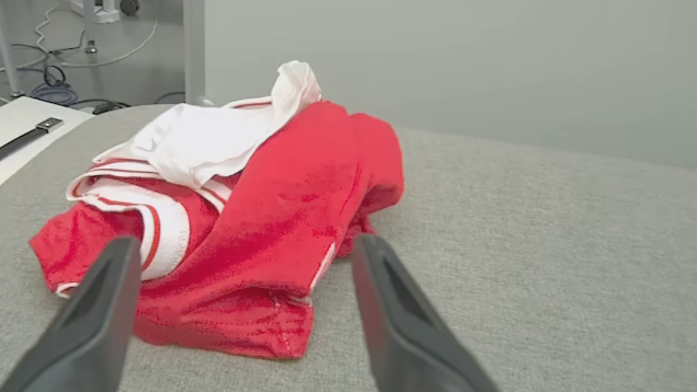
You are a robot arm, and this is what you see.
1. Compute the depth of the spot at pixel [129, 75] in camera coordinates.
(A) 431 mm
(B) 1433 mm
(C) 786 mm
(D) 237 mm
B
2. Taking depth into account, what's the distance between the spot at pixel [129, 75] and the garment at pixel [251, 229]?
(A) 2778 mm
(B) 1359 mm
B
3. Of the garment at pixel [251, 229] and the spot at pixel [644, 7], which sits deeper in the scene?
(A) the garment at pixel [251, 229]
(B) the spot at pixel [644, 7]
B
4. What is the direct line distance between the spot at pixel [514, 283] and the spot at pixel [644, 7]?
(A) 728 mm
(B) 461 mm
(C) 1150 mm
B
